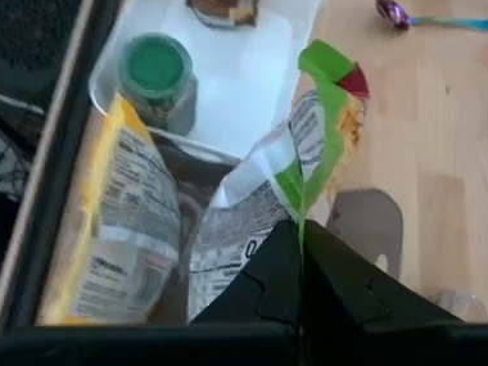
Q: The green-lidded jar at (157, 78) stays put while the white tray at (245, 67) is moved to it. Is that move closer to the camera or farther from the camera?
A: closer
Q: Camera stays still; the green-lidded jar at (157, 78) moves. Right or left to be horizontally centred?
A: right
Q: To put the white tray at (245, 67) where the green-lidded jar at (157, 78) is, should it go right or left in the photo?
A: left
